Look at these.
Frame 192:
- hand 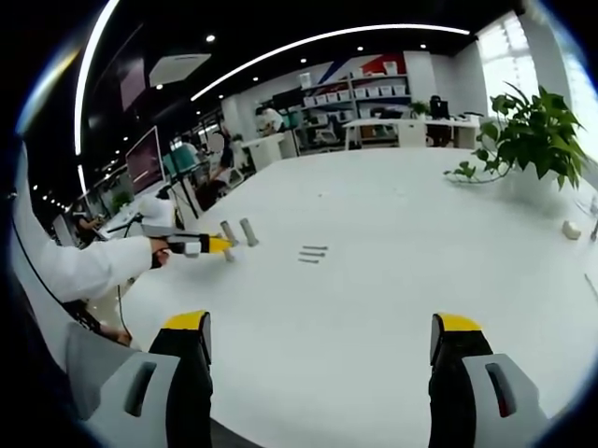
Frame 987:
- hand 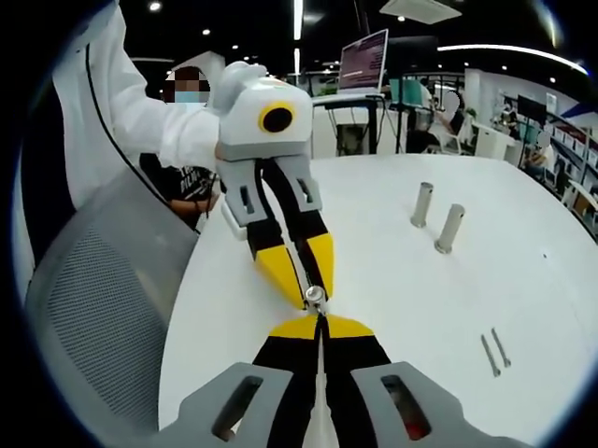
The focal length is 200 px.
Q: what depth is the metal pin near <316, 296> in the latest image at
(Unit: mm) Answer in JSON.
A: {"result_mm": 125}
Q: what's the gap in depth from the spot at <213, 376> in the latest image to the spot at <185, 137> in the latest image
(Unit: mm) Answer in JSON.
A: {"result_mm": 85}
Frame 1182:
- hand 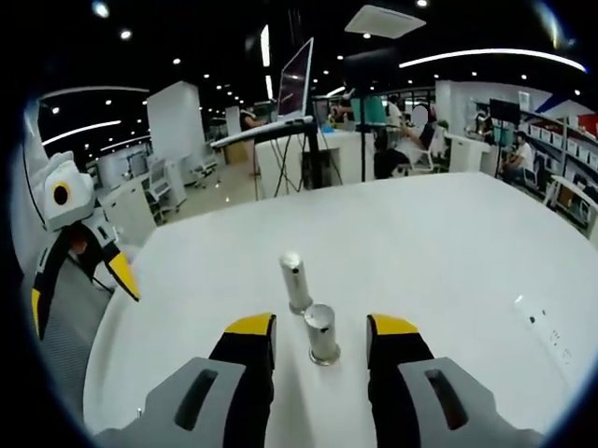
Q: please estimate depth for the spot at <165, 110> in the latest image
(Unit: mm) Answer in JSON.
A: {"result_mm": 2677}
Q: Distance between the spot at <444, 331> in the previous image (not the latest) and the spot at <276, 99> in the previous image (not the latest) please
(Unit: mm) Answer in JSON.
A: {"result_mm": 243}
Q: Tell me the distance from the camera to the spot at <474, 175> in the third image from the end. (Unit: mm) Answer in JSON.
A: {"result_mm": 456}
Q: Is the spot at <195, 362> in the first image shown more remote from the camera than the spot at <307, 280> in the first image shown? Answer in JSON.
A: {"result": false}
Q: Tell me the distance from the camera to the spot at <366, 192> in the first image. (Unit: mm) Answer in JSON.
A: {"result_mm": 547}
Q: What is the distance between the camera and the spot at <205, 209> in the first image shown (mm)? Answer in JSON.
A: {"result_mm": 2269}
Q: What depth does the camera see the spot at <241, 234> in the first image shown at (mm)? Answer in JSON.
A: {"result_mm": 495}
